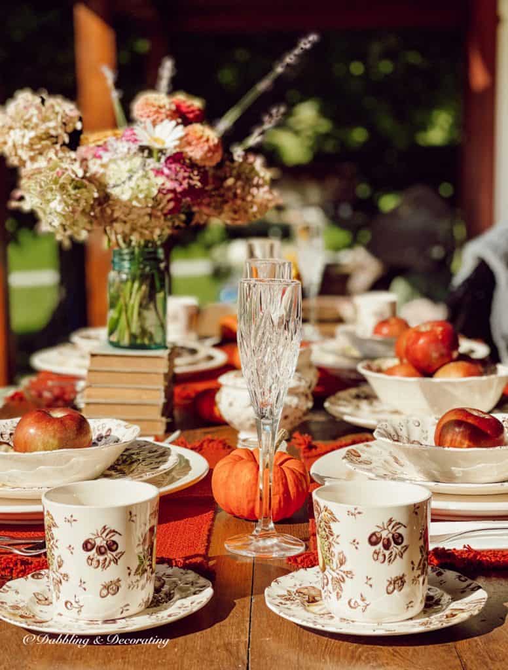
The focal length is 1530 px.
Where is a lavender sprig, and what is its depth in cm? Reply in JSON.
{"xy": [264, 82], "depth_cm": 163.0}
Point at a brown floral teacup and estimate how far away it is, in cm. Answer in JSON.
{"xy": [101, 547], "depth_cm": 99.1}
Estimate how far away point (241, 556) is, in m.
1.146
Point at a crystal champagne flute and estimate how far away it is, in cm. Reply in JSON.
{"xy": [267, 393], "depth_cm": 118.9}
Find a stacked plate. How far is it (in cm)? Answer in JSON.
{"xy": [94, 336], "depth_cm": 203.8}
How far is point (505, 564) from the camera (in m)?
1.109
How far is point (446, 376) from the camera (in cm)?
152.8
